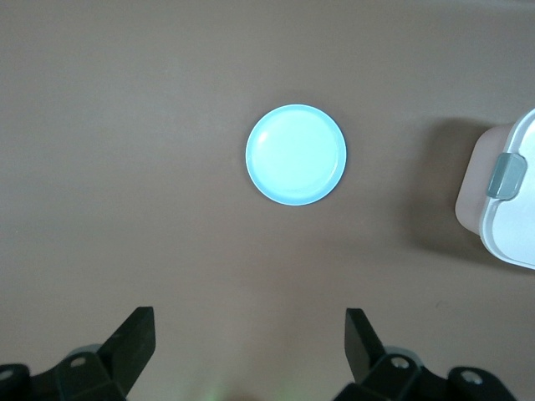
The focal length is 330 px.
<question>The lid near (507, 217) stays where it is. Does the light blue plate near (296, 144) need to be moved left or right to reach it?
(A) right
(B) left</question>
<answer>A</answer>
<question>Does the light blue plate near (296, 144) measure under 40 cm across?
(A) No
(B) Yes</question>
<answer>B</answer>
<question>Relative to the photo, should the lid near (507, 217) be pushed down or up so it arrives at the light blue plate near (296, 144)?
(A) up
(B) down</question>
<answer>A</answer>
